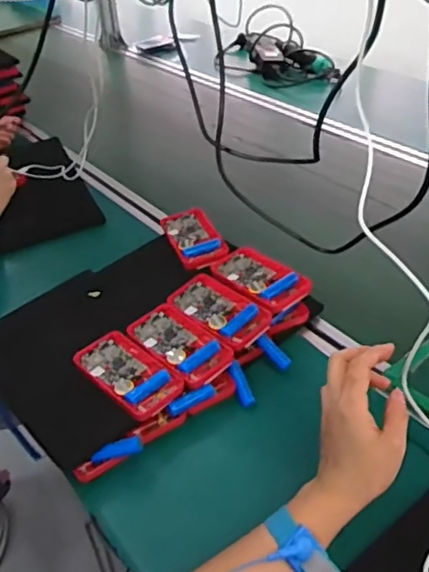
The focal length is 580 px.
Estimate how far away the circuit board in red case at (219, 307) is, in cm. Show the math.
Edges: (186, 282), (259, 337)
Actual size ≈ 10.5 cm
Size in pixels = √((259 - 186)² + (337 - 282)²) = 91 px
Depth = focal length × actual size / size in pixels = 580 × 10.5 / 91 = 66.9 cm
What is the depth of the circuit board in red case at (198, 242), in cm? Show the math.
Edges: (178, 213), (209, 265)
Actual size ≈ 8.3 cm
Size in pixels = √((209 - 178)² + (265 - 213)²) = 61 px
Depth = focal length × actual size / size in pixels = 580 × 8.3 / 61 = 78.9 cm
